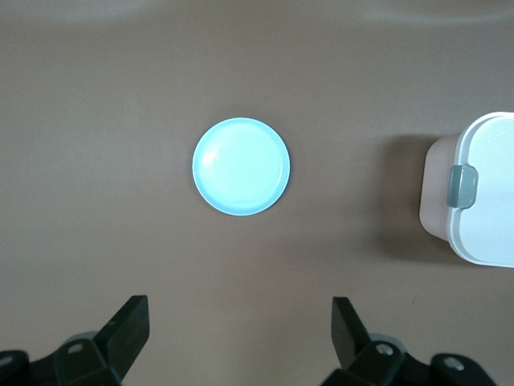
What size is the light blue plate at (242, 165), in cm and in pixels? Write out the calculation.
Real span ≈ 18.6 cm
Edge pixels: (241, 117), (241, 215)
Apparent span = 215 − 117 = 98 px
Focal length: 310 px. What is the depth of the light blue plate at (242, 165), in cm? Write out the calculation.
Depth = focal length × real span / apparent span = 310 × 18.6 / 98 = 58.8 cm
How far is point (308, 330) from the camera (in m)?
0.641
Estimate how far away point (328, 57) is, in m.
0.601
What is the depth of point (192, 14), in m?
0.588
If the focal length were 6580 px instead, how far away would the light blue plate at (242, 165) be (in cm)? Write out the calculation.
Depth = focal length × real span / apparent span = 6580 × 18.6 / 98 = 1248.9 cm
